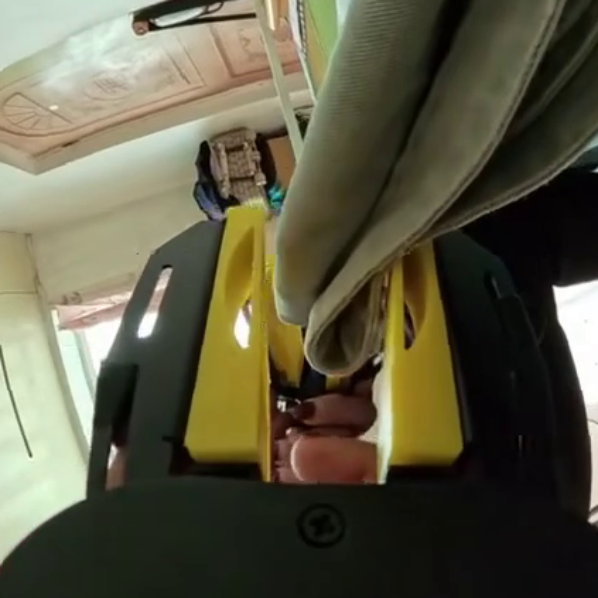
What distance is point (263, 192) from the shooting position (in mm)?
2801

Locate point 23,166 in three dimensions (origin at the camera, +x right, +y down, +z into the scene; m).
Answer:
(-1.989, -0.848, 2.345)

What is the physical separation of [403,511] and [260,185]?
2.81 metres

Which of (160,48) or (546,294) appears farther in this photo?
(160,48)

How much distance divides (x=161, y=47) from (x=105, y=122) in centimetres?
84.6

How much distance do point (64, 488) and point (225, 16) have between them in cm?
453.6

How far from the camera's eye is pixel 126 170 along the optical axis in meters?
2.91

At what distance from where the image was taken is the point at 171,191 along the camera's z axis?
3.58 meters

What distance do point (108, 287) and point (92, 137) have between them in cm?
173.7

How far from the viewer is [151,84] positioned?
2.03 metres

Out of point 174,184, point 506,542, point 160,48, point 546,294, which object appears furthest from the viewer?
point 174,184

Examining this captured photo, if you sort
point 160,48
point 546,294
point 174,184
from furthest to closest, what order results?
point 174,184 > point 160,48 > point 546,294

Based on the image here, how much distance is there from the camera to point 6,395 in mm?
3201

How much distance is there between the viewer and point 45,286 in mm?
3845

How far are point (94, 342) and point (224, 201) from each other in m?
2.67

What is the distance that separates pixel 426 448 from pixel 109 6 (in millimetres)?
1795

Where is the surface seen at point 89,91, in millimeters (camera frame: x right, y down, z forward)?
(-1224, -1122, 1882)

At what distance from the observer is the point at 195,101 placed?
2.38 m

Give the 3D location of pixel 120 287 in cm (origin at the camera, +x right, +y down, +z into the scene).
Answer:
(-176.4, -6.5, 375.0)

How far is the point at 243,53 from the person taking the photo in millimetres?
1957

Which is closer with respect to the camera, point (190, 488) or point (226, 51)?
point (190, 488)

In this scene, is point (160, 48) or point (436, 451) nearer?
point (436, 451)

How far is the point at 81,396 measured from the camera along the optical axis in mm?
4206
